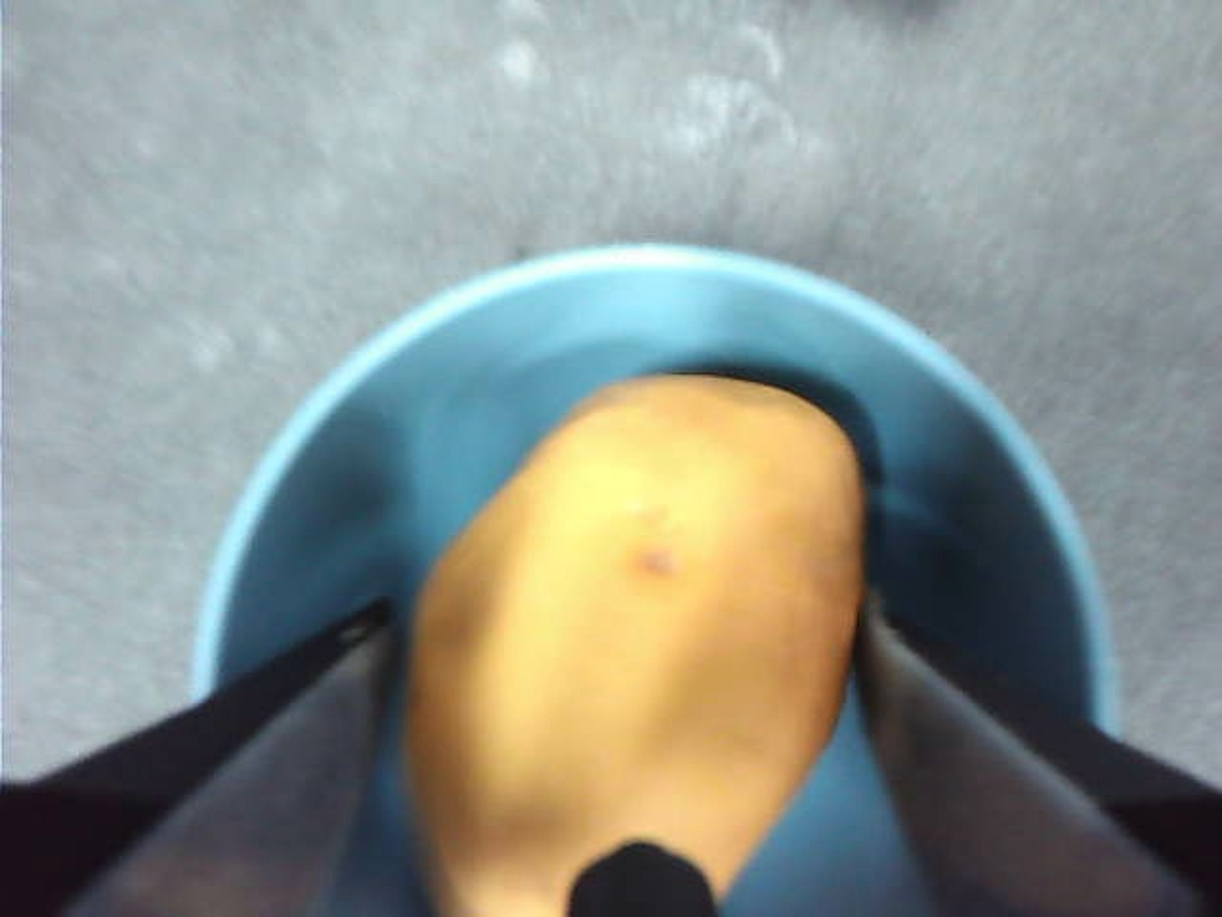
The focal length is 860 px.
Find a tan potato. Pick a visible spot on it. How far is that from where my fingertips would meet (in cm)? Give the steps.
Where the fingertips would meet: pixel (625, 621), depth ≈ 13.4 cm
Tan potato: pixel (650, 575), depth ≈ 10.4 cm
Forward = object depth − fingertip depth = 10.4 − 13.4 = -3.0 cm
Right of the fingertips ≈ 0.3 cm
Down from the fingertips ≈ -1.1 cm
Distance = √(forward² + right² + down²) = √((-3.0)² + 0.3² + (-1.1)²) = 3.2 cm
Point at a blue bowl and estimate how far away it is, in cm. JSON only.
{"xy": [575, 325], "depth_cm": 13.7}
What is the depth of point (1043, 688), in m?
0.12
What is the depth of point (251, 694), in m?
0.10
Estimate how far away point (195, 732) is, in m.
0.09
